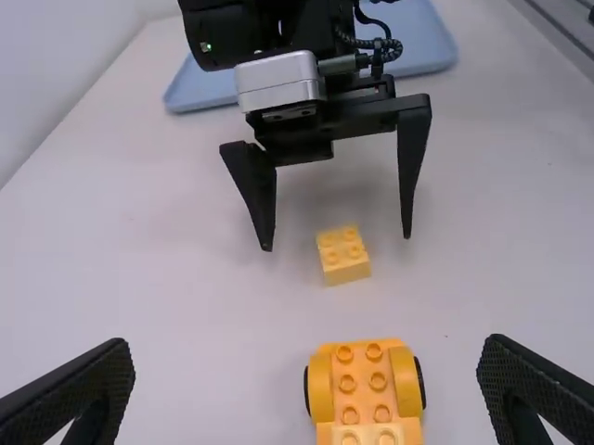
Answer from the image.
How much more must the gripper move forward for its fingers to be level with the yellow brick seen at (343,254)?

Approx. 14.7 cm

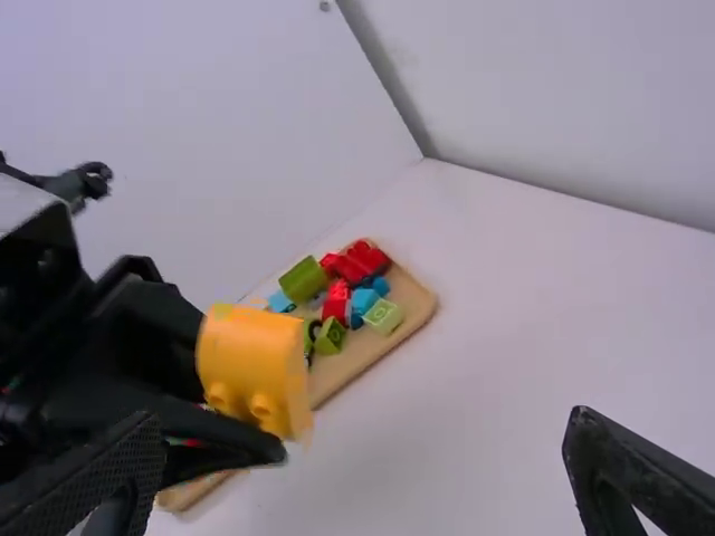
How much more must the gripper move forward for its fingers to be level with the block seen at (385,315)?

Approx. 34.1 cm

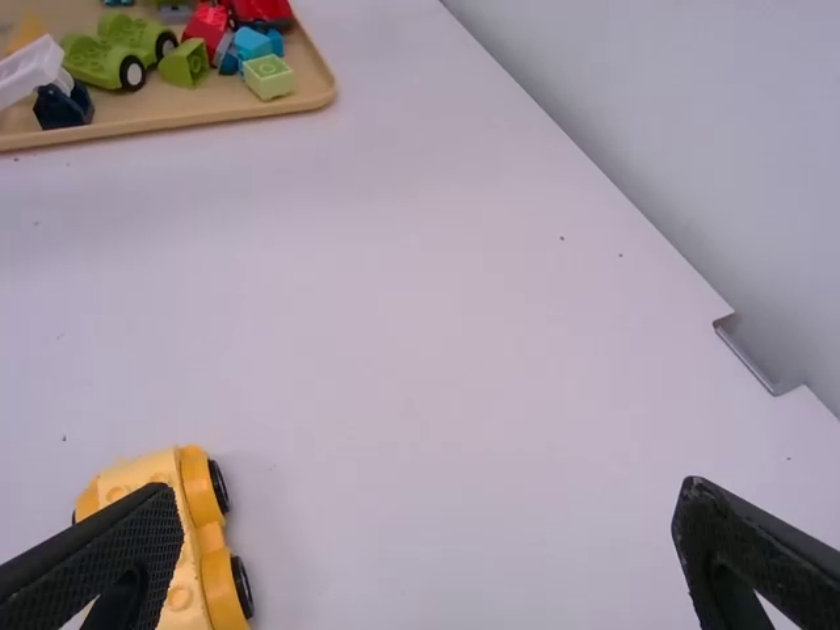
How much more must the gripper move forward for its fingers to be level with the block seen at (269,78)?

Approx. 41.7 cm

